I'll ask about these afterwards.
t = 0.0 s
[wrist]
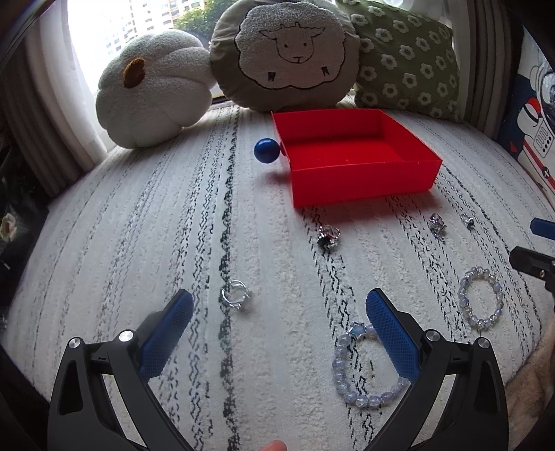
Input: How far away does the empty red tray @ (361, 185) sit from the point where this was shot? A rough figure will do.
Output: 22 centimetres.
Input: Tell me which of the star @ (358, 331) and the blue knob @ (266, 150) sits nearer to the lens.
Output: The star.
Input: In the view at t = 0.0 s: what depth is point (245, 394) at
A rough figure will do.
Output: 12 centimetres.
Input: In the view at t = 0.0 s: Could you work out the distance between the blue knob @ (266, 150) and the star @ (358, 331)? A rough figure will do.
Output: 23 centimetres.
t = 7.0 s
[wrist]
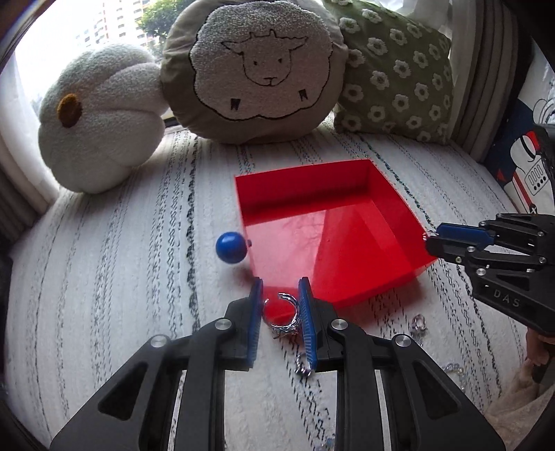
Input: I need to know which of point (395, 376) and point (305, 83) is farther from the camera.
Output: Point (305, 83).
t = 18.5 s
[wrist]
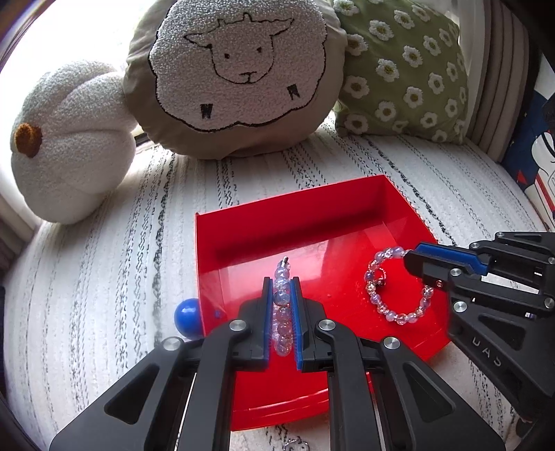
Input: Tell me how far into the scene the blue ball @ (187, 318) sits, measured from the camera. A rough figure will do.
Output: 14 centimetres.
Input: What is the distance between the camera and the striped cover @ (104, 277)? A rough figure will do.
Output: 21 centimetres.
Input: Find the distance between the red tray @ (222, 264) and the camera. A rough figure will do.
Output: 22 centimetres.
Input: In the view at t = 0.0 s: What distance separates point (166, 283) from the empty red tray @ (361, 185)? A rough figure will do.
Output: 23 centimetres.
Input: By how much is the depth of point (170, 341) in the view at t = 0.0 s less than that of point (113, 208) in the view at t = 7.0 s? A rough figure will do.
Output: 23 centimetres.
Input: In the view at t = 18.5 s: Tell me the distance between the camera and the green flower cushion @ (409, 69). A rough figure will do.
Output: 25 centimetres.
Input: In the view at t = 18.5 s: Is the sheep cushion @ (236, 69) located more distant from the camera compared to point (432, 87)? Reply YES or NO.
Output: NO.
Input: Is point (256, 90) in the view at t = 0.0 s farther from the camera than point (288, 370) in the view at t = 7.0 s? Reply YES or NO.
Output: YES.
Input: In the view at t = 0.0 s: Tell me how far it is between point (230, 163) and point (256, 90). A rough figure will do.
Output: 22 centimetres.
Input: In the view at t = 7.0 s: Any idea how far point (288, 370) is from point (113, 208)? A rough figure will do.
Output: 39 centimetres.
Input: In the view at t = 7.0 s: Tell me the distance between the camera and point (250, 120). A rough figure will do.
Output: 34 centimetres.
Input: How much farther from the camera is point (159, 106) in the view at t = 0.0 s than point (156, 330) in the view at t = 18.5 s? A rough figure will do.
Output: 19 centimetres.
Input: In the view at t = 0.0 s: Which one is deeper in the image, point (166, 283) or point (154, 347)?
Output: Point (166, 283).
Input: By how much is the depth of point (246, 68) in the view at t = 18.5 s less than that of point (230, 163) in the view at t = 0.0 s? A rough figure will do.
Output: 11 centimetres.
